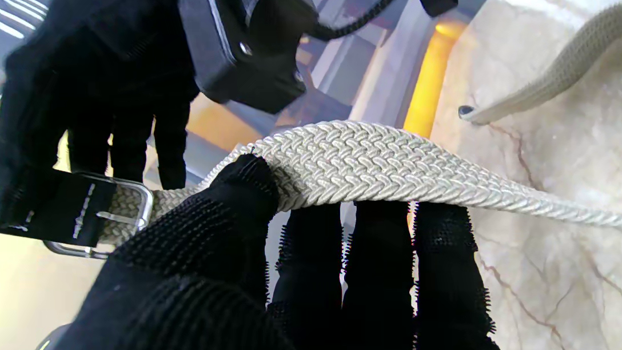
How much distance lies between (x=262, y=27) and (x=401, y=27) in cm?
75.2

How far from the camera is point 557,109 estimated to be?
0.315m

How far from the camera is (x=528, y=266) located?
0.868 feet

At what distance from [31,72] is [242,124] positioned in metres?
0.418

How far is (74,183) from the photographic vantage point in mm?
151

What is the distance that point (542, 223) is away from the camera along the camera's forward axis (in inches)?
10.66

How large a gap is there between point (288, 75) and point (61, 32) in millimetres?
88

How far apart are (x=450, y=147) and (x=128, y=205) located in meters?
0.490

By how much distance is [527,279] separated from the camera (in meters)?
0.260

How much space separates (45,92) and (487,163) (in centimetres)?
42.7

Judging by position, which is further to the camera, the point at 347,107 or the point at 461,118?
the point at 347,107

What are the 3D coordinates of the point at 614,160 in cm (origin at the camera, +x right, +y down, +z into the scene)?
(22.1, -1.0, 23.1)

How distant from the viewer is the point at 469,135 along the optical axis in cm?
47.6

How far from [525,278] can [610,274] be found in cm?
6.7

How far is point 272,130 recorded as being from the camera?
0.538 meters

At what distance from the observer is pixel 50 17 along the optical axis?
119 mm

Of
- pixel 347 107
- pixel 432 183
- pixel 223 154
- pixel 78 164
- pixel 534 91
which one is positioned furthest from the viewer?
pixel 347 107

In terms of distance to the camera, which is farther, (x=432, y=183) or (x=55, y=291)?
(x=55, y=291)

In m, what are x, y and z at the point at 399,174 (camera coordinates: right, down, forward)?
(0.029, 0.000, 0.104)

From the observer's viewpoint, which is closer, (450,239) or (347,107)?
(450,239)

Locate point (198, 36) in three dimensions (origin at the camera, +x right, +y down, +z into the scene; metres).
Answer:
(-0.037, -0.045, 0.101)

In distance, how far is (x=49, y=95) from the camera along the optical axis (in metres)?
0.116

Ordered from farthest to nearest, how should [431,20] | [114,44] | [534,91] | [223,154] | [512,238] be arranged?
[431,20], [223,154], [534,91], [512,238], [114,44]
